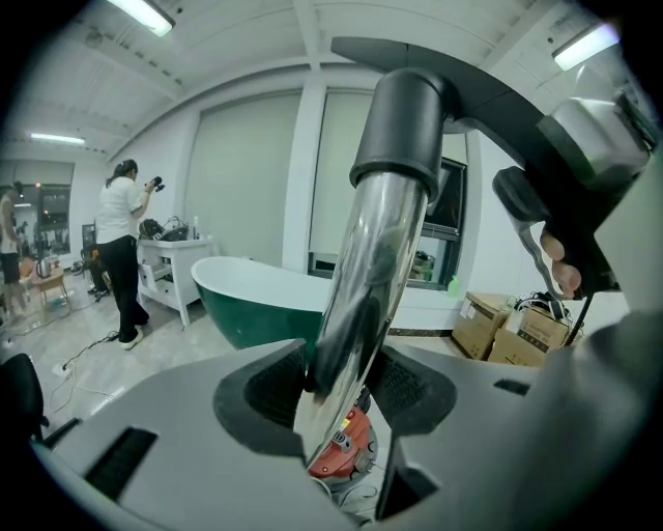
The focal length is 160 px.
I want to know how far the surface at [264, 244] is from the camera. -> 1.55 m
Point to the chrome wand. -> [362, 281]
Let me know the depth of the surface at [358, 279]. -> 0.06 m
